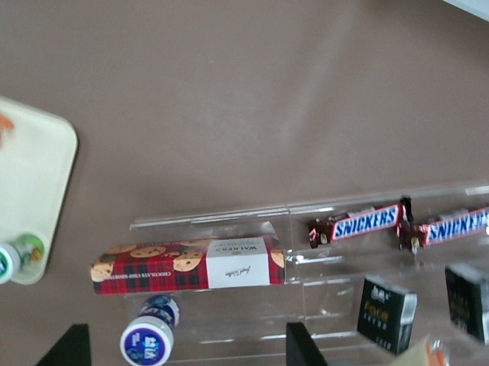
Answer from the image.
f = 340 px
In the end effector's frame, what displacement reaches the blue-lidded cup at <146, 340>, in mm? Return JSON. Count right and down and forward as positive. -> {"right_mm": -61, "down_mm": 110, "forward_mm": 190}
